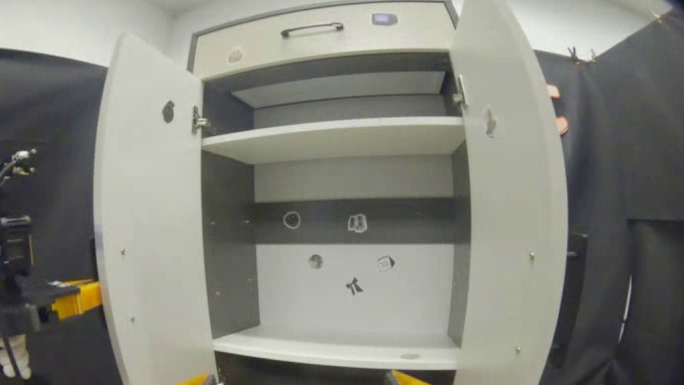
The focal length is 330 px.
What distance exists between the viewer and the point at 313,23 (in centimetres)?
56.3

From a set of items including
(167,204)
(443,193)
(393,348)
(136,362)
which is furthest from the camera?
(443,193)

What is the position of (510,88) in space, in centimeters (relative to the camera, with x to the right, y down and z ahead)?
(15.9, -11.9, 26.2)

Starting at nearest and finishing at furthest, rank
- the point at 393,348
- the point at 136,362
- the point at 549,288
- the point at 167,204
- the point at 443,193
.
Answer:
the point at 549,288, the point at 136,362, the point at 167,204, the point at 393,348, the point at 443,193

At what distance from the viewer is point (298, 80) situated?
0.656 metres

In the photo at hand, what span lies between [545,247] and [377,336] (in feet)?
2.047

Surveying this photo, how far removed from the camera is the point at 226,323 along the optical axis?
0.650 metres

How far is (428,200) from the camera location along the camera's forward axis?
81.5 centimetres

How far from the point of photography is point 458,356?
1.570 ft

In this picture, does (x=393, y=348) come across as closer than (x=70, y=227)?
Yes

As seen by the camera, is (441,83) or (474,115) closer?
(474,115)

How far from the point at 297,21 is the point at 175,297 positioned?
0.635 metres

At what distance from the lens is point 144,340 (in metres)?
0.357

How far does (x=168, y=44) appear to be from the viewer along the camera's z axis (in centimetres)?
141.0

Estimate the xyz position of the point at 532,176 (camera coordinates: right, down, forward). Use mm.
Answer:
(161, -23, 243)

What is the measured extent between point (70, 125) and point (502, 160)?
1266 mm

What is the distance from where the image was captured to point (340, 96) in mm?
809

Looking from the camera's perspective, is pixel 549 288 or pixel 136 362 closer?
pixel 549 288

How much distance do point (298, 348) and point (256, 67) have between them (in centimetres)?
64.5

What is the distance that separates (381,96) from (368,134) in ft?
0.946

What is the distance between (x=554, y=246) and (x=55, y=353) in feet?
4.630

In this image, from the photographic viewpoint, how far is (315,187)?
0.869 metres

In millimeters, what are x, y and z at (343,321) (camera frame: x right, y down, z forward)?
(11, 398, 827)
